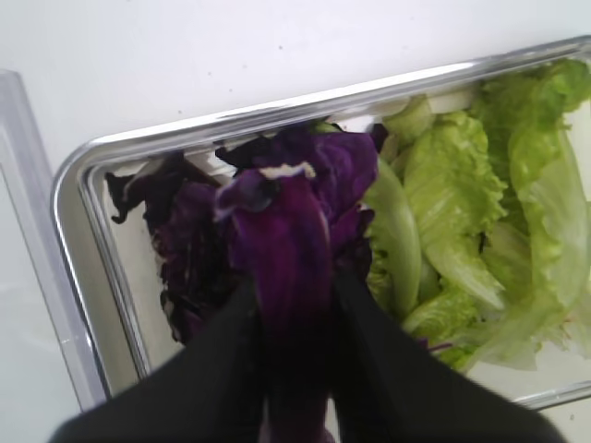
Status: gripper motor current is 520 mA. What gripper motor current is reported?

The reported gripper motor current is 520 mA.

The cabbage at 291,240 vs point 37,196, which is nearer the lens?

The closer one is the cabbage at 291,240.

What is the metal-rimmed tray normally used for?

Holding food

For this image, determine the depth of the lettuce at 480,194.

16.1 centimeters, roughly.

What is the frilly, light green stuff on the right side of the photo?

It looks like pieces of leafy green lettuce.

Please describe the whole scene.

A metal-rimmed tray on a white surface holds dark purple leaves on the left and light green leaves on the right. Dark, blurry gripper fingers reach in from the bottom, with a purple piece between them.

